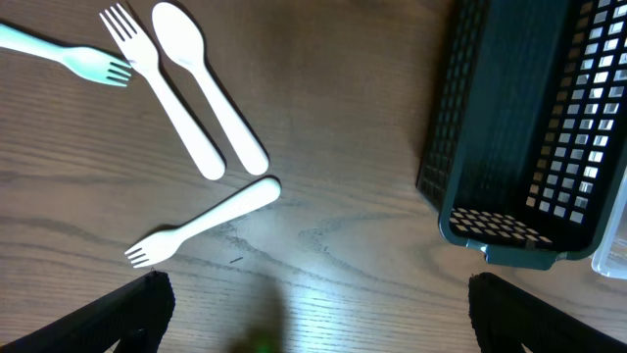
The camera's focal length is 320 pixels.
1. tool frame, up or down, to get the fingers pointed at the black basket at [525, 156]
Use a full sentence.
For pointing at the black basket at [525, 156], the required vertical shift in the tool frame is down.
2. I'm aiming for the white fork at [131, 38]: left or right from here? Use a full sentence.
Horizontally, the white fork at [131, 38] is offset from the gripper to the left.
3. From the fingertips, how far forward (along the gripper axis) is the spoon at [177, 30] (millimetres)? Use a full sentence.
The forward offset of the spoon at [177, 30] from the gripper's fingertips along the approach axis is 220 millimetres.
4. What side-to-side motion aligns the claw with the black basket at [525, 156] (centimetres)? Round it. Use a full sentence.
The side offset from the fingertips to the black basket at [525, 156] works out to 20 centimetres right.
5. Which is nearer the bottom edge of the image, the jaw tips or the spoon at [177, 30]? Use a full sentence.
The jaw tips are nearer the bottom of the image than the spoon at [177, 30].
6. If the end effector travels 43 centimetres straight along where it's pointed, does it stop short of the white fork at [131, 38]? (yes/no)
No
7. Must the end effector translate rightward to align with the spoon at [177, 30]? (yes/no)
No
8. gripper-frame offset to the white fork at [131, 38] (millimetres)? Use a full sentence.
The fingertips will meet the white fork at [131, 38] after a gripper-frame move of 155 millimetres left, 60 millimetres up and 218 millimetres forward.
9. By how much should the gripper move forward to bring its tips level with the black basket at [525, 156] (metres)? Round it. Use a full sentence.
The gripper's remaining advance to be level with the black basket at [525, 156] is 0.21 metres.
